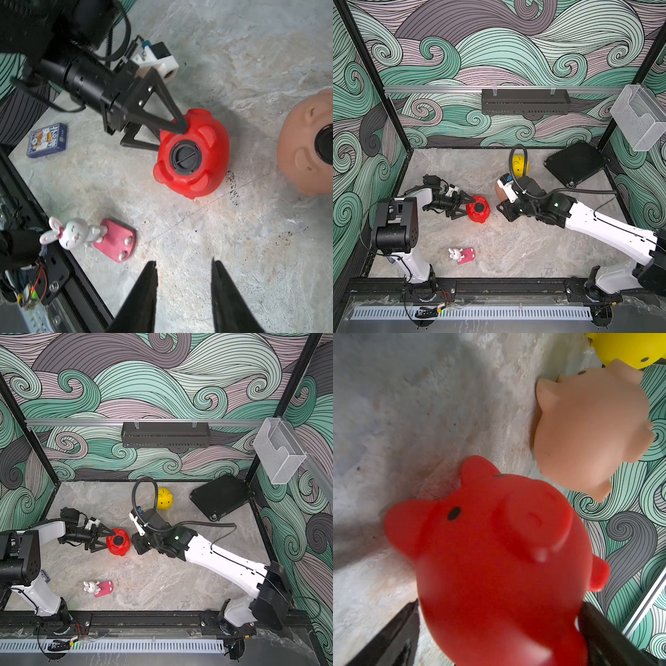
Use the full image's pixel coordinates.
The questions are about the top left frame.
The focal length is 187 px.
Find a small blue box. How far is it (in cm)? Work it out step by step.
Position in the image: (47, 140)
Edge pixels: (27, 146), (66, 135)
Apparent span = sqrt((66 - 27)^2 + (146 - 135)^2) = 41 px
Real span ≈ 9.9 cm
Distance = focal length * real span / apparent span = 187 * 9.9 / 41 = 45.2 cm
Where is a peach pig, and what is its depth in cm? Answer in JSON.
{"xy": [312, 178], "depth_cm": 21.0}
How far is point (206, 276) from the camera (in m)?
0.28
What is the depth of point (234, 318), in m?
0.06
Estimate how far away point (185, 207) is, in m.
0.32
